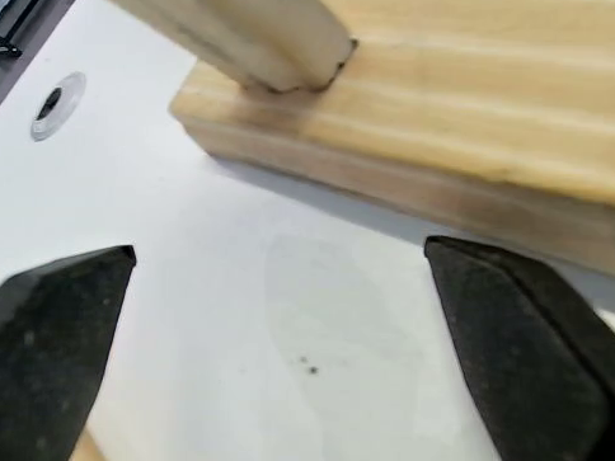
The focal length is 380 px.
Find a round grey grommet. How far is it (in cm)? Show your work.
Location: (61, 102)
Edge pixels: (33, 138), (83, 75)
Apparent size = sqrt((83 - 33)^2 + (138 - 75)^2) = 80 px
Physical size ≈ 6.7 cm
Depth = focal length * physical size / apparent size = 380 * 6.7 / 80 = 31.8 cm
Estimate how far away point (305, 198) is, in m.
0.142
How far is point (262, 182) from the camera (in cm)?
15.8
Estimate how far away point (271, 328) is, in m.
0.128
